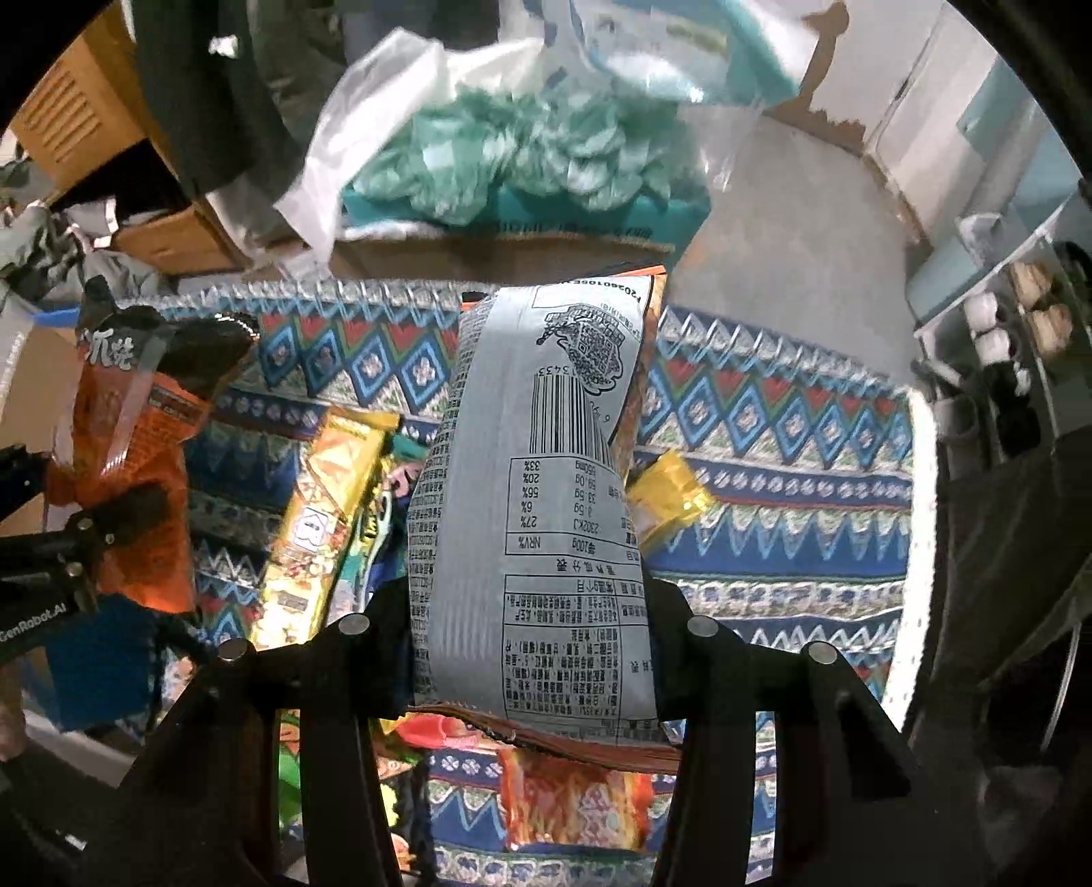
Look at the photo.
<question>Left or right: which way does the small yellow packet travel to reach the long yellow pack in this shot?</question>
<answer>Left.</answer>
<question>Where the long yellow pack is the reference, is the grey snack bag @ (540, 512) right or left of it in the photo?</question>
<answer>Right.</answer>
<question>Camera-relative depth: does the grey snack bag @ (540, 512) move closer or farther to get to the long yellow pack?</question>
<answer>Farther.</answer>
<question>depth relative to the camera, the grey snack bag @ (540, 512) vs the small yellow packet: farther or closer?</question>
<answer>Closer.</answer>
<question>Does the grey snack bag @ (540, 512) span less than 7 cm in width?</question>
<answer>Yes.</answer>
